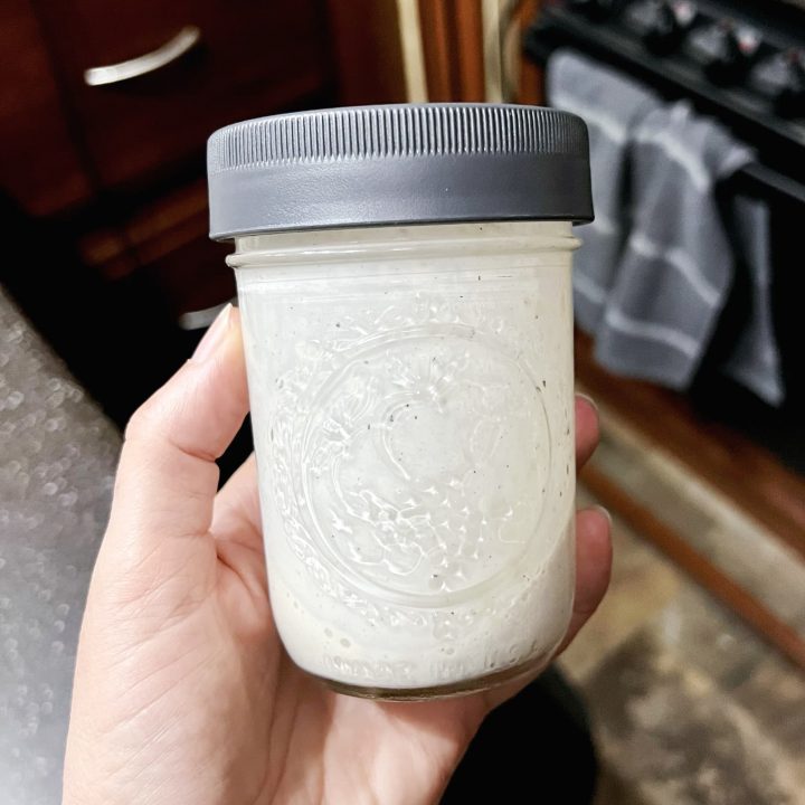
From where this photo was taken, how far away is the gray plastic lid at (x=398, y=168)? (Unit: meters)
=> 0.216 meters.
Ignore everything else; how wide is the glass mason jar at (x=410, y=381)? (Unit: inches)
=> 2.4 inches.
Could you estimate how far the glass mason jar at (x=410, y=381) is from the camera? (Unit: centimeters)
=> 22.6 centimeters.
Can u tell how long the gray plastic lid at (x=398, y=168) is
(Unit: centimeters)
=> 6.8 centimeters.
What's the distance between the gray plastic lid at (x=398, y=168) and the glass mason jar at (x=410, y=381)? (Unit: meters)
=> 0.039 meters.
